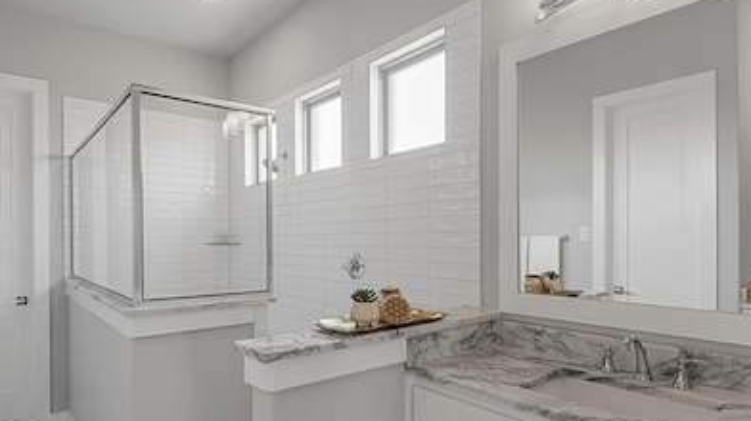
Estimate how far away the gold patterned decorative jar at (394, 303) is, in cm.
169.7
